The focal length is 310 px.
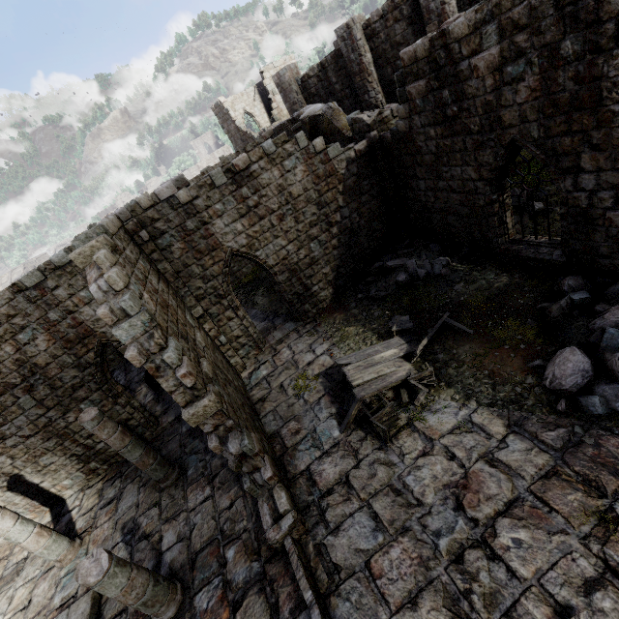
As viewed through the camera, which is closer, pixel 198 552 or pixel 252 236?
pixel 198 552

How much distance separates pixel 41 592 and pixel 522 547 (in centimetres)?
1220

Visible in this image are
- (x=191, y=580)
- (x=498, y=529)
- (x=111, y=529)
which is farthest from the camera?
(x=111, y=529)

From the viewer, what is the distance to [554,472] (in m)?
5.44

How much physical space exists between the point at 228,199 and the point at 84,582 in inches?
391

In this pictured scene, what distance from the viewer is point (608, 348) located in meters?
6.16

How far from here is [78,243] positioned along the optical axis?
698cm

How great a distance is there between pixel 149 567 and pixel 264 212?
10.6 m

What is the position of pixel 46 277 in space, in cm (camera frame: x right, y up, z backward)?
(-780, 96, -919)

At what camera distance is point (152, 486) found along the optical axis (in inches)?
386

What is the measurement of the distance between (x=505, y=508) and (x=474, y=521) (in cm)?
58

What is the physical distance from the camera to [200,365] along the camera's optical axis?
7672mm

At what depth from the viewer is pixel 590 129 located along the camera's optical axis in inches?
234

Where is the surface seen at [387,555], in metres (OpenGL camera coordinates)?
(1.42, -4.48, -5.63)

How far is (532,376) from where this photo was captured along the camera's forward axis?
6883 millimetres

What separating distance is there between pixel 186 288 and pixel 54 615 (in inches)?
360

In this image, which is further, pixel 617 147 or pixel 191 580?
pixel 191 580

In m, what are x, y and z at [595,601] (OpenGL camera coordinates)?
(3.85, -3.93, -4.17)

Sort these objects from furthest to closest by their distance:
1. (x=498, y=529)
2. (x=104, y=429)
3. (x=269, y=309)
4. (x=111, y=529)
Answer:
(x=269, y=309) → (x=111, y=529) → (x=104, y=429) → (x=498, y=529)

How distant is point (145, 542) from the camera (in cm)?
830

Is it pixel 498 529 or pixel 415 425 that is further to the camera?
pixel 415 425

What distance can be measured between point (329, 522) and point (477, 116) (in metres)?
10.1

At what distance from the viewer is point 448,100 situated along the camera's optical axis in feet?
26.4
